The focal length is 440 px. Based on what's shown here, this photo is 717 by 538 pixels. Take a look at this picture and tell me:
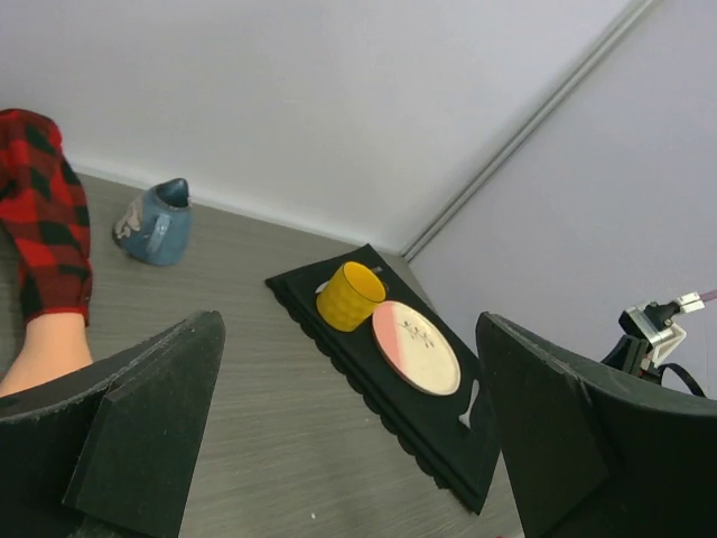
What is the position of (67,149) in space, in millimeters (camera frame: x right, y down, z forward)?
(-414, -173, 617)

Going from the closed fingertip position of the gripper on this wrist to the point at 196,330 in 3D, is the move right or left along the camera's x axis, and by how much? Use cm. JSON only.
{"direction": "left", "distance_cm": 4.4}

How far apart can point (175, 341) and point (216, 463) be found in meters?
0.386

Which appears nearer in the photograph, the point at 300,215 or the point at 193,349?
the point at 193,349

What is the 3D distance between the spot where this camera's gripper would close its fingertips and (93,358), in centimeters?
39.8

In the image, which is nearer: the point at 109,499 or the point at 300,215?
the point at 109,499

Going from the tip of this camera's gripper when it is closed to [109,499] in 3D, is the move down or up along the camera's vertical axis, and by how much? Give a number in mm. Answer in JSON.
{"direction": "down", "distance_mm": 24}

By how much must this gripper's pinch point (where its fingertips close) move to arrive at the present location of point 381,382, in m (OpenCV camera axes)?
(0.037, 0.154, 0.530)

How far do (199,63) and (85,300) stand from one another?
14.40 inches

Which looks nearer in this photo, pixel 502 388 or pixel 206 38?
pixel 502 388

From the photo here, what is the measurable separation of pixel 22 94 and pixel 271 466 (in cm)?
54.9

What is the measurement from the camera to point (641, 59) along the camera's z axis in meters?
0.830

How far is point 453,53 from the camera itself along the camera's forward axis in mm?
765

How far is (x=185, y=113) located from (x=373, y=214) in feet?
1.524

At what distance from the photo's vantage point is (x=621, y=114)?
84.1 cm

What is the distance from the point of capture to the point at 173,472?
109mm

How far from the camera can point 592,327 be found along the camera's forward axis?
82.5 cm

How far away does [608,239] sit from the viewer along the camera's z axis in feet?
2.712

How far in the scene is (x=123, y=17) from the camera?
1.740 feet

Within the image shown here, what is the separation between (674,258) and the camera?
2.458ft

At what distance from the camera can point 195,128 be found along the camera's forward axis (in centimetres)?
67.3

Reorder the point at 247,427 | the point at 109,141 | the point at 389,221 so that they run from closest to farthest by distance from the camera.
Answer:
the point at 247,427 < the point at 109,141 < the point at 389,221

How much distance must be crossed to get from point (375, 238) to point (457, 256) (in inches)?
7.90

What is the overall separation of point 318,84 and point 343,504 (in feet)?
1.984

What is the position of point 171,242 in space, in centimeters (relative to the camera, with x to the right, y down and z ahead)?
(-24.2, -3.7, 56.6)

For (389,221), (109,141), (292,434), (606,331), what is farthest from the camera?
(389,221)

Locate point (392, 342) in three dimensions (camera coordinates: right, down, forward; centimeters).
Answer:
(5.8, 12.5, 77.7)
